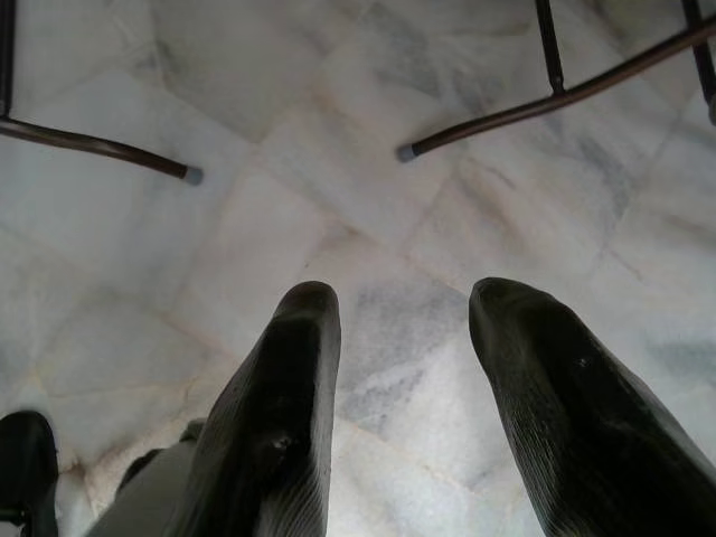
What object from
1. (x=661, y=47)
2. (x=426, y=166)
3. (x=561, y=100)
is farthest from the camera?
(x=426, y=166)

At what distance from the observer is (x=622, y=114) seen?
82.7 centimetres

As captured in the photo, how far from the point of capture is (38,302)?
0.628 metres

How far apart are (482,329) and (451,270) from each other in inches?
24.73

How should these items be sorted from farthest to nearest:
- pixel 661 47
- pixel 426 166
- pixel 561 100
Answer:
1. pixel 426 166
2. pixel 561 100
3. pixel 661 47

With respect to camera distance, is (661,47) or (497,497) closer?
(661,47)

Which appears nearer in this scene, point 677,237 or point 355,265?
point 355,265

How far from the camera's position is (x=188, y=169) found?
653 mm

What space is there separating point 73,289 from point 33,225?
0.365 ft

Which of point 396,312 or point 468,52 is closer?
point 396,312

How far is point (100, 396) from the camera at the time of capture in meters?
0.616

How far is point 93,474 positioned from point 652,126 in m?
1.073

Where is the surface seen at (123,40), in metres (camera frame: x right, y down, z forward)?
(-0.378, -0.366, 0.726)

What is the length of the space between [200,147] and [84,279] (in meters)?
0.255

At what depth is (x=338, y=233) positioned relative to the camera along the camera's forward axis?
2.287 ft

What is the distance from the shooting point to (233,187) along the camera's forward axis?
2.259 ft

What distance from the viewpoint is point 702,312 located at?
0.784m

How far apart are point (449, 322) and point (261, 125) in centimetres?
42.7

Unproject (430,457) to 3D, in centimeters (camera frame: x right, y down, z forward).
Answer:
(10.6, 27.6, 65.7)

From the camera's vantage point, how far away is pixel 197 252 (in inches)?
26.20

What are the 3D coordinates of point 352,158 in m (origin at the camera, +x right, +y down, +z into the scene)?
(-0.007, -0.173, 0.722)

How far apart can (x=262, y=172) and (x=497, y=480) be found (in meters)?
0.580

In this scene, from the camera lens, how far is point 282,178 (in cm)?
70.1
